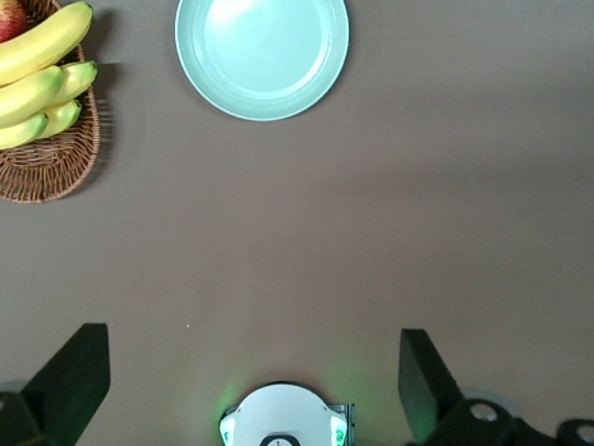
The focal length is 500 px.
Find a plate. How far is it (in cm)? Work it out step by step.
Pixel: (261, 23)
Edges: (175, 31), (348, 31)
Size in pixels = 348 − 175 = 173 px
Actual size ≈ 19.8 cm
Depth = focal length × actual size / size in pixels = 500 × 19.8 / 173 = 57.2 cm
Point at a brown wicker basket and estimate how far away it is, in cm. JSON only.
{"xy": [36, 173], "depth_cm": 63.2}
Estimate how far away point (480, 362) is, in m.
0.709
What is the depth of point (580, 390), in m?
0.719
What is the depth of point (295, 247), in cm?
66.5
